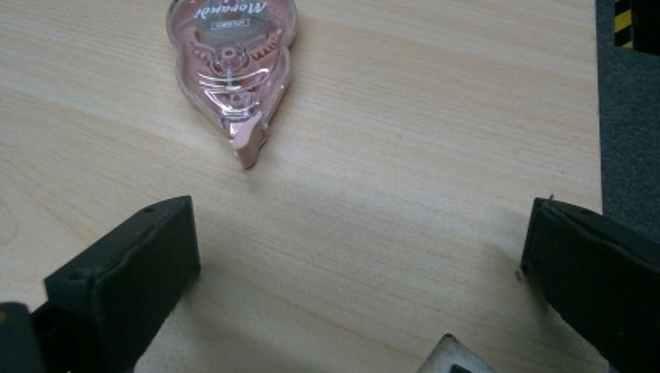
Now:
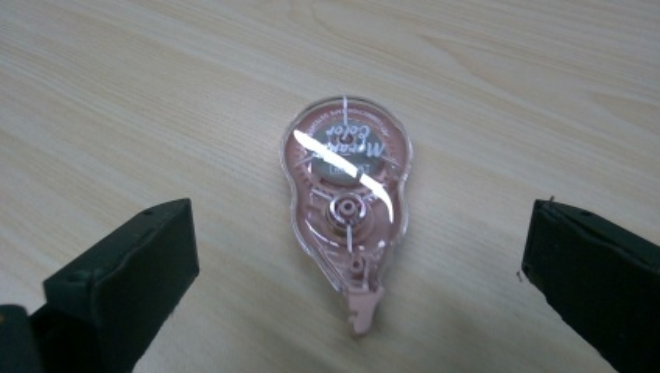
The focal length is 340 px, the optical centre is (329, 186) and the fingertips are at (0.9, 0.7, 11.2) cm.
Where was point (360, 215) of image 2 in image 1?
[240, 58]
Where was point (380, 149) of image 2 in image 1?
[261, 7]
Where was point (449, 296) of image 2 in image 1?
[336, 130]
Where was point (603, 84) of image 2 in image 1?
out of view
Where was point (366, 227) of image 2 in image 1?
[249, 73]
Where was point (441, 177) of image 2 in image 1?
[331, 41]
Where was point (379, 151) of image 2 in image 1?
[260, 8]
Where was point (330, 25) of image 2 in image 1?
out of view
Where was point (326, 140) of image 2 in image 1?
[208, 4]
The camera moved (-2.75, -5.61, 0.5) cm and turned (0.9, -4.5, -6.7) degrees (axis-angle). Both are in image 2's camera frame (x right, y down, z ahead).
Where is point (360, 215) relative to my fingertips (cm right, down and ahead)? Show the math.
Match in image 1: (240, 58)
Lens distortion: small
Corrected for the turn = (240, 58) rotated by (-0.9, 4.5, 6.7) degrees = (283, 58)
Parallax in y = 58 - 215 = -157 px
Pixels from centre = 58 - 186 = -128 px
Depth = (focal length * move down - pixels from centre * move ahead) / parallax = (340 * (-5.61) - (-128) * 0.5) / (-157) = (-1907.4 - (-64)) / (-157) = -1843.4 / (-157) = 11.7 cm
Right of the camera = (x - centre x) * depth / focal length = (360 - 329) * 11.7 / 340 = 1.1 cm
Down from the camera = (y - centre y) * depth / focal length = (215 - 186) * 11.7 / 340 = 1.0 cm
Offset = (right, down, depth) - fingertips = (1.1, 1.0, 11.7) - (0.9, 0.7, 11.2) = (0.2, 0.3, 0.5) cm
Would the fingertips close on that exact spot? yes
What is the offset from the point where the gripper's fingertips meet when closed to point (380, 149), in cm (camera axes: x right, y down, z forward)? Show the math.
Match in image 1: (261, 7)
Lens distortion: small
Corrected for the turn = (261, 7) rotated by (-0.9, 4.5, 6.7) degrees = (309, 10)
Parallax in y = 10 - 149 = -139 px
Pixels from centre = 10 - 186 = -176 px
Depth = (focal length * move down - pixels from centre * move ahead) / parallax = (340 * (-5.61) - (-176) * 0.5) / (-139) = (-1907.4 - (-88)) / (-139) = -1819.4 / (-139) = 13.1 cm
Right of the camera = (x - centre x) * depth / focal length = (380 - 329) * 13.1 / 340 = 2.0 cm
Down from the camera = (y - centre y) * depth / focal length = (149 - 186) * 13.1 / 340 = -1.4 cm
Offset = (right, down, depth) - fingertips = (2.0, -1.4, 13.1) - (0.9, 0.7, 11.2) = (1.1, -2.1, 1.9) cm
Would the fingertips close on that exact spot? no
